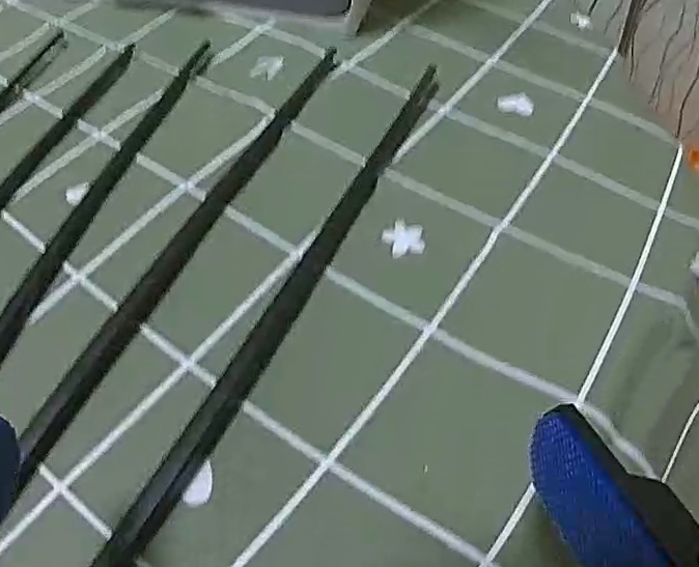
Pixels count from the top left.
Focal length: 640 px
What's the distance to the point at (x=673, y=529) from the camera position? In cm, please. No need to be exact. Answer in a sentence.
The picture puts the point at (x=673, y=529) at a depth of 8 cm.

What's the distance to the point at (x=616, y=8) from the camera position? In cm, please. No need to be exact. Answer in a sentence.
The picture puts the point at (x=616, y=8) at a depth of 61 cm.

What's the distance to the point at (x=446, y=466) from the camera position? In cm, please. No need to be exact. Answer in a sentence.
The picture puts the point at (x=446, y=466) at a depth of 16 cm.

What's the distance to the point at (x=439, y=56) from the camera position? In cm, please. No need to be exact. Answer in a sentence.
The picture puts the point at (x=439, y=56) at a depth of 28 cm.

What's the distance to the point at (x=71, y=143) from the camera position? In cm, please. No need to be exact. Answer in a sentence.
The picture puts the point at (x=71, y=143) at a depth of 22 cm.

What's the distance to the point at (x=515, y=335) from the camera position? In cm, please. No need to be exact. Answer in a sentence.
The picture puts the point at (x=515, y=335) at a depth of 18 cm.

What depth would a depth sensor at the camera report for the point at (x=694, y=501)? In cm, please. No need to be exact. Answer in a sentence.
The picture puts the point at (x=694, y=501) at a depth of 18 cm.

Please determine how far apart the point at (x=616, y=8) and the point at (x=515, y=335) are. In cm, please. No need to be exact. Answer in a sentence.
The point at (x=616, y=8) and the point at (x=515, y=335) are 58 cm apart.

